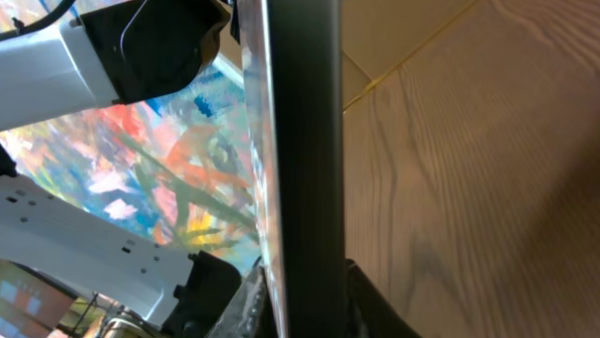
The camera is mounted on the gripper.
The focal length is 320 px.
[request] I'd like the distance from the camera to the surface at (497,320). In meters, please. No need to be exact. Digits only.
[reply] 0.24
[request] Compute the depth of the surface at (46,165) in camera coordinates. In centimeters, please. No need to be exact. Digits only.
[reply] 113
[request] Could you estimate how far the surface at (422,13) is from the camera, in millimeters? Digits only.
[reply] 624
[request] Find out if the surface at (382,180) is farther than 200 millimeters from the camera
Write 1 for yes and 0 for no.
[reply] 1
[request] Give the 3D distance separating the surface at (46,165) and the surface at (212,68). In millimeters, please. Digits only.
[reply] 790
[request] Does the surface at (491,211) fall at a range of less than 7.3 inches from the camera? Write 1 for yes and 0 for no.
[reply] 0
